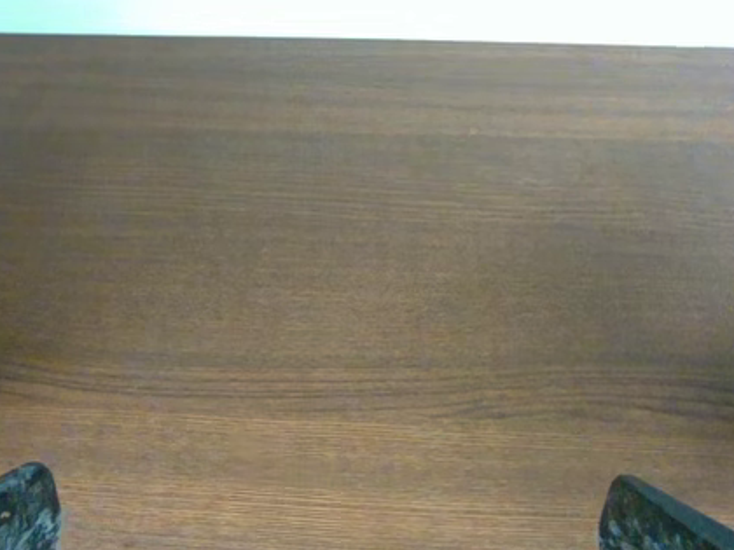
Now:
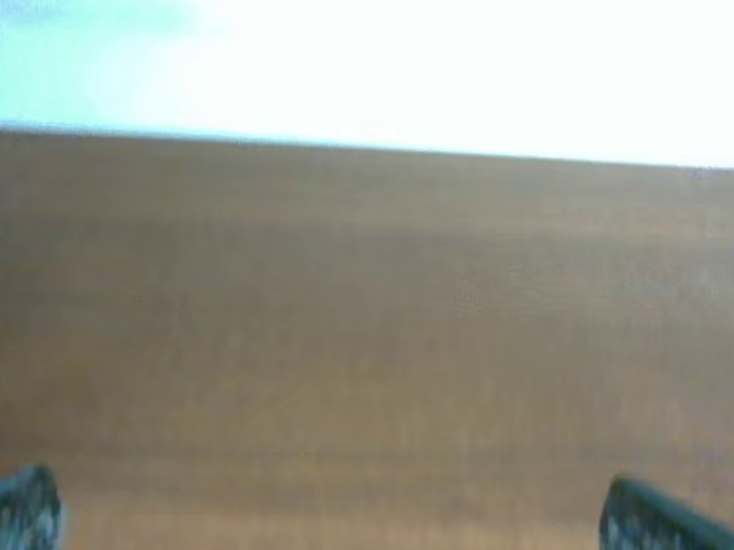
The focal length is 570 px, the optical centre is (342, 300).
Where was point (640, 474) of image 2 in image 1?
[652, 376]
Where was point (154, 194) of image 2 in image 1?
[179, 103]
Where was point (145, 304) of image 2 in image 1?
[181, 220]
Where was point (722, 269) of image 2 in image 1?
out of view
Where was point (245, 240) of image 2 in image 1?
[273, 149]
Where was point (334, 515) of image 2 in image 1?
[367, 416]
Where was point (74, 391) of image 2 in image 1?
[124, 308]
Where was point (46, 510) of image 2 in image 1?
on the gripper
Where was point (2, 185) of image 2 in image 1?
[29, 100]
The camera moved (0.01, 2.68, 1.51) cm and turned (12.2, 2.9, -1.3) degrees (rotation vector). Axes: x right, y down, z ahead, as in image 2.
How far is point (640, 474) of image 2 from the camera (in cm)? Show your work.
Same point in image 1: (652, 376)
Lens distortion: small
Without the rotation = (652, 376) rotated by (-12.2, -2.9, 1.3) degrees = (628, 508)
Shift in y = 508 − 474 = 34 px
Pixels from centre = 508 − 300 = 208 px
Depth = (focal length × move down − pixels from centre × move ahead) / shift = (570 × 2.68 − 208 × 1.51) / 34 = (1527.6 − 314.08) / 34 = 1213.52 / 34 = 35.7 cm
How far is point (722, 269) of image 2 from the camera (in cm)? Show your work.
Same point in image 1: out of view, so can't triangulate
Depth ≈ 50.9 cm
